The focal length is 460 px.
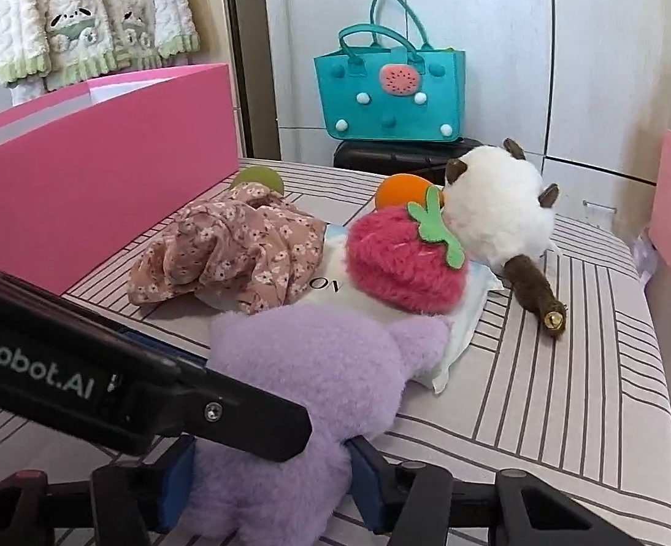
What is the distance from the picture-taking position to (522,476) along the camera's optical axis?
9.4 cm

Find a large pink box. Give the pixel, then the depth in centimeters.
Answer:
(79,182), 24.8 centimeters

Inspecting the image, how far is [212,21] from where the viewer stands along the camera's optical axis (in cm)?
113.3

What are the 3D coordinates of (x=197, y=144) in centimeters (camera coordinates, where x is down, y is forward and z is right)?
(-10.8, 35.2, -10.9)

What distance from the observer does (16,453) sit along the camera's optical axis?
14.7cm

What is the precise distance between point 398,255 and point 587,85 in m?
0.992

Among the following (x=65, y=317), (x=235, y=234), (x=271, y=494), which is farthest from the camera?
(x=235, y=234)

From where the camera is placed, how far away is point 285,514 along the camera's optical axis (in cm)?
12.1

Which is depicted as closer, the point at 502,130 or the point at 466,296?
the point at 466,296

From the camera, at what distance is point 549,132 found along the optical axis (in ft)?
3.194

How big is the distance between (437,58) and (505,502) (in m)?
0.892

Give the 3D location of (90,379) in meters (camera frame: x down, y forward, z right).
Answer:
(0.018, 0.070, -0.043)

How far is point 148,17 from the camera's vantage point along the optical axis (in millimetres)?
1023

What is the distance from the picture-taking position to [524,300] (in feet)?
0.789

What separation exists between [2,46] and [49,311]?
3.474ft

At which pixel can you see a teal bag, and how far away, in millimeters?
(389,96), 882 millimeters

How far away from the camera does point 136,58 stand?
3.283 ft

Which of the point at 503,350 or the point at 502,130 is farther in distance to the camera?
the point at 502,130

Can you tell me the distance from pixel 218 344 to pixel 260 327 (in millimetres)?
18
